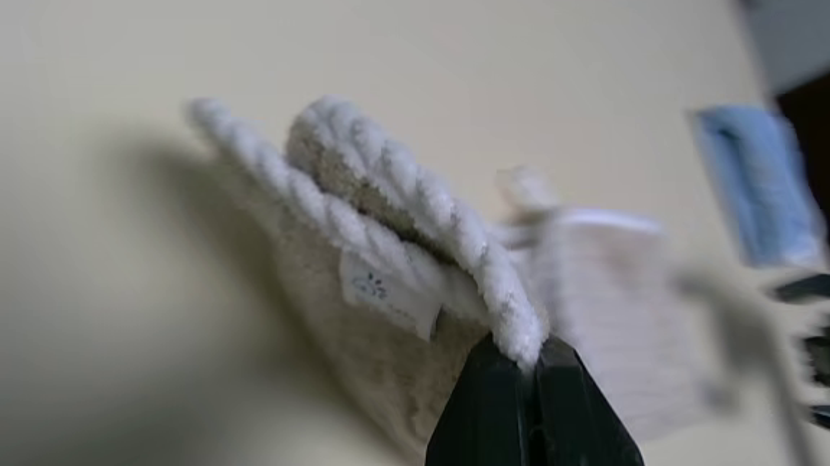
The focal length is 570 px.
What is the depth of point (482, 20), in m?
0.355
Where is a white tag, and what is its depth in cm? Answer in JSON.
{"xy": [409, 310], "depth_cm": 13.5}
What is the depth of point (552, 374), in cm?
9.8
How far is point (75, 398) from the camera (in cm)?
16.5
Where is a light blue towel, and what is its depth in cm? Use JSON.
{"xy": [748, 142], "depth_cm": 54.9}
